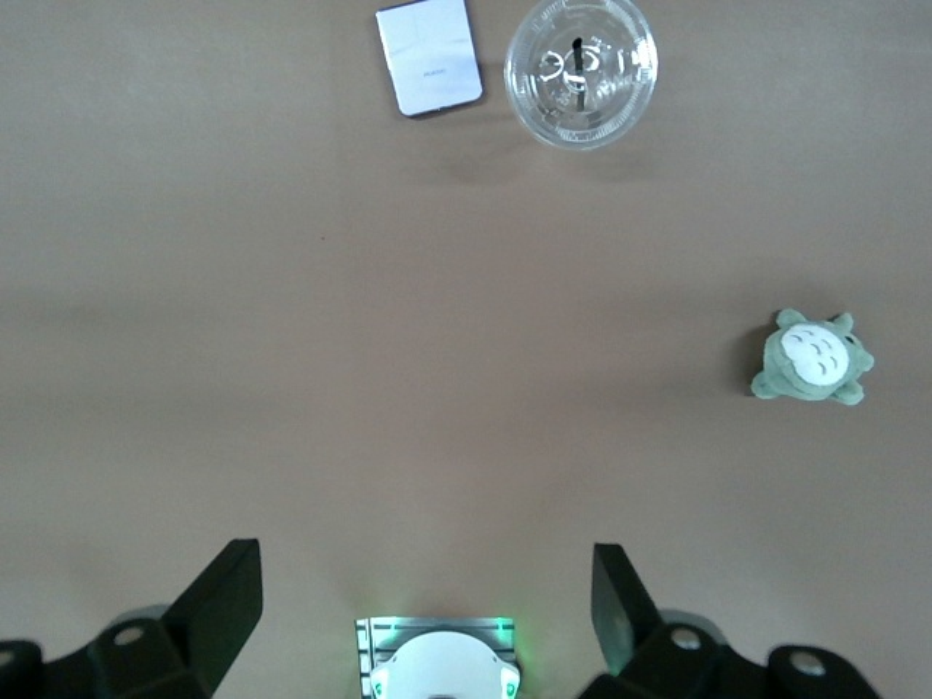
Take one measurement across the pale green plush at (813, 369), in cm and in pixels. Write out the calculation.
True size ≈ 7.3 cm
Edge pixels: (811, 399), (817, 322)
Apparent size = √((817 - 811)² + (399 - 322)²) = 77 px
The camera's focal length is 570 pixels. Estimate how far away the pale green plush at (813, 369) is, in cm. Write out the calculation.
Distance = focal length · true size / apparent size = 570 · 7.3 / 77 = 54.0 cm
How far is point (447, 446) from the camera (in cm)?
61.7
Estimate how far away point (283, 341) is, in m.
0.577
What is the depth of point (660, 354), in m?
0.583
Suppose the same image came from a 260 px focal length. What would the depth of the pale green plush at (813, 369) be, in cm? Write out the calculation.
Distance = focal length · true size / apparent size = 260 · 7.3 / 77 = 24.6 cm
